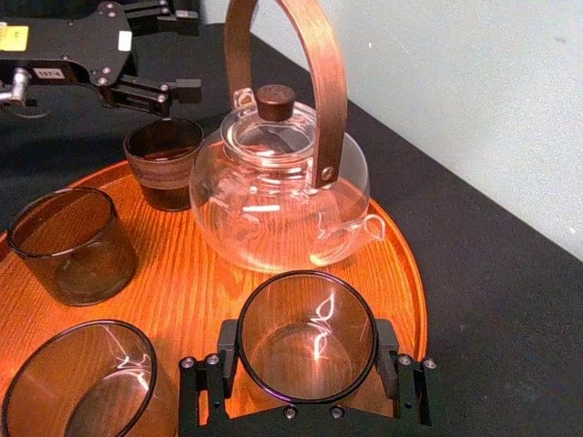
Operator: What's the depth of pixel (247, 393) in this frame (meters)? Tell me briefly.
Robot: The camera sees pixel (247, 393) at a depth of 0.20m.
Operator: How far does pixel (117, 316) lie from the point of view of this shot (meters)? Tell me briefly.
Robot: Looking through the camera, pixel (117, 316) is about 0.26m away.
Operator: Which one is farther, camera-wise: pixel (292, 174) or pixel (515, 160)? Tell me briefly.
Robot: Between pixel (292, 174) and pixel (515, 160), the greater distance from the camera belongs to pixel (515, 160).
